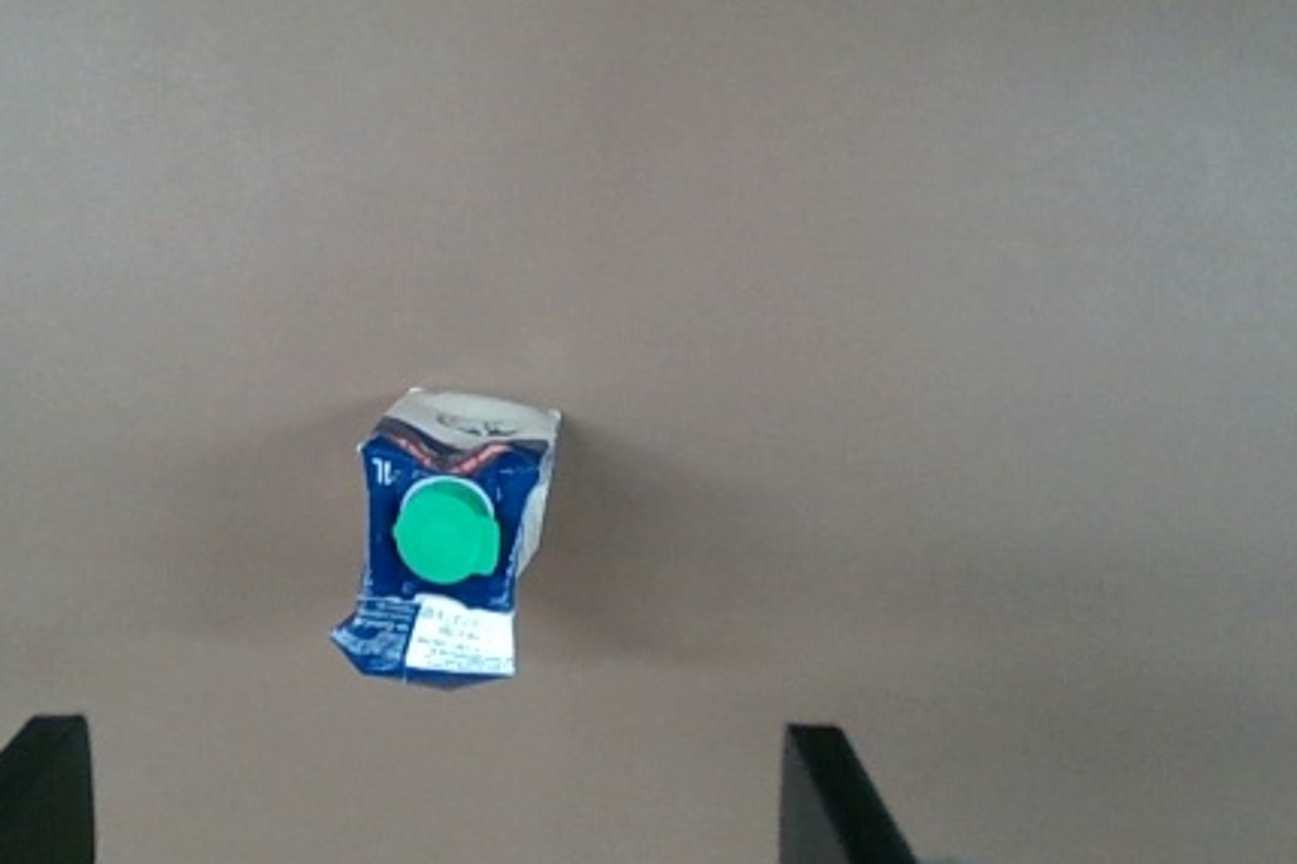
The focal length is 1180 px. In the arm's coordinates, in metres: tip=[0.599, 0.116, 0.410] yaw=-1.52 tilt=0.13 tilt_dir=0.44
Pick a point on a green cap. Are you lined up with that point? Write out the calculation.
Green cap: pixel (446, 525)
Going straight down, the gripper lands at: (521, 505)
Error right in the picture ≈ -0.023 m
Error up in the picture ≈ -0.006 m
Picture right, in the arm's axes = (cos(yaw), sin(yaw)) = (cos(-1.52), sin(-1.52)) = (0.051, -0.999)
Picture up, in the arm's axes = (-sin(yaw), cos(yaw)) = (0.999, 0.051)
Move = error right * picture right + error up * picture up = -0.023 * (0.051, -0.999) + (-0.006) * (0.999, 0.051) = (-0.007, 0.023) m
New position = tip + move = (0.599, 0.116) + (-0.007, 0.023) = (0.592, 0.139) m
Distance to move = sqrt((-0.007)^2 + 0.023^2) = 0.024 m
Lined up (within 0.02 m)? 0.024 >= 0.02, so no
